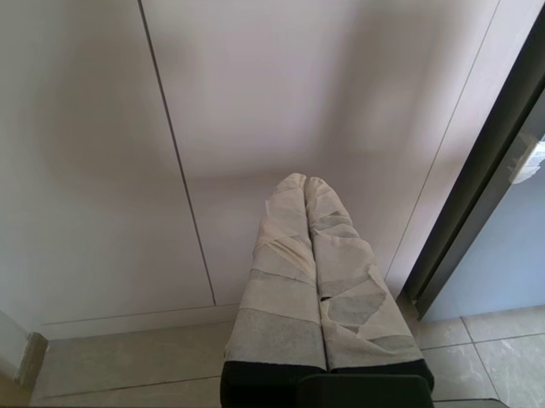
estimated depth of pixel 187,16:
45.9 cm
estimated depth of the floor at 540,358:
106.7 cm
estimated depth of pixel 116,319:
101.6 cm
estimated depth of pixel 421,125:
64.7 cm
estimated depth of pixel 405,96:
59.5 cm
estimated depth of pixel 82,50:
47.1 cm
